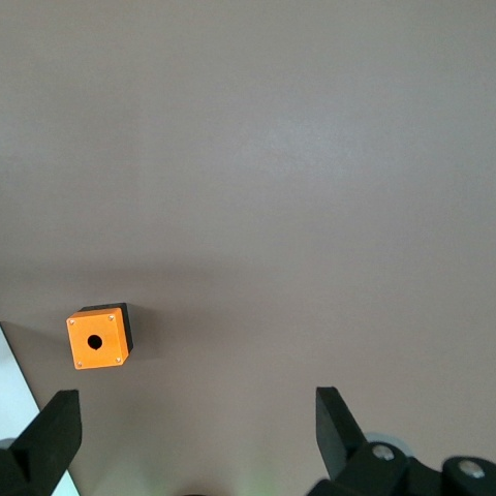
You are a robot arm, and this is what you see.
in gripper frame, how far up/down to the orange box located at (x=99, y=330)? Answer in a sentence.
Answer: It's 100 mm down in the gripper's frame.
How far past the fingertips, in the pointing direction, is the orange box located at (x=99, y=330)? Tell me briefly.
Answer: 393 mm in the pointing direction.
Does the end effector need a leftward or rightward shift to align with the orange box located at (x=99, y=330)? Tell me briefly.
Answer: Left, as far as I can tell.
